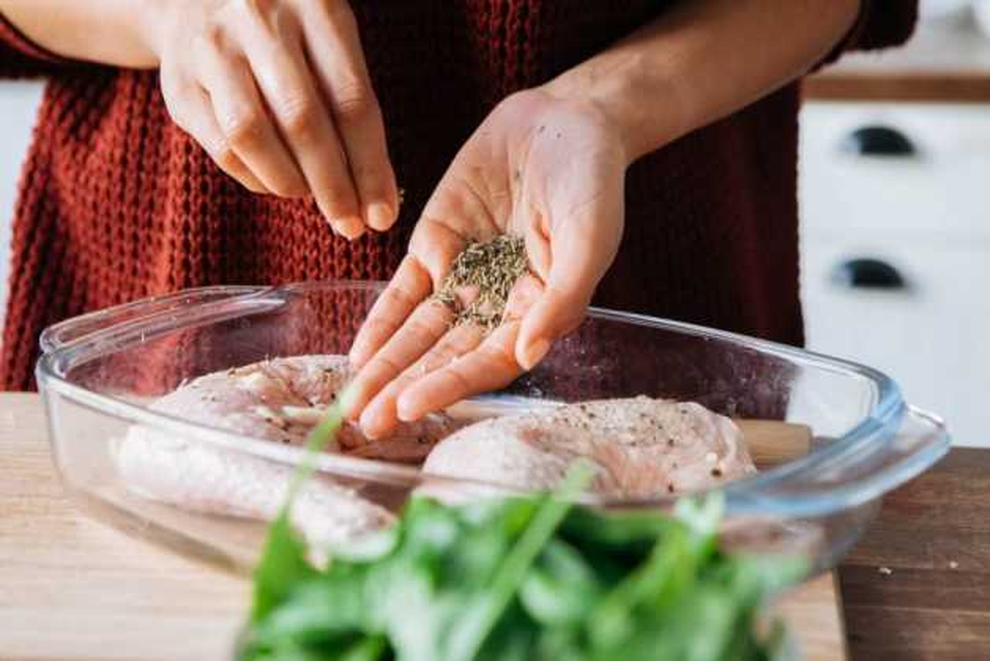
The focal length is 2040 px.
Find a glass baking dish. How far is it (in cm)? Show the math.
Position in the image: (604, 357)
Opposite edges: (43, 388), (945, 439)
Apparent span = sqrt((945 - 43)**2 + (439 - 388)**2) = 903 px
Physical span ~ 36.0 cm
Depth = focal length * physical span / apparent span = 2040 * 36.0 / 903 = 81.3 cm
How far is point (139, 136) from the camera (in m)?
0.914
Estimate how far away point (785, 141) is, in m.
1.019
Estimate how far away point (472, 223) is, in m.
0.832
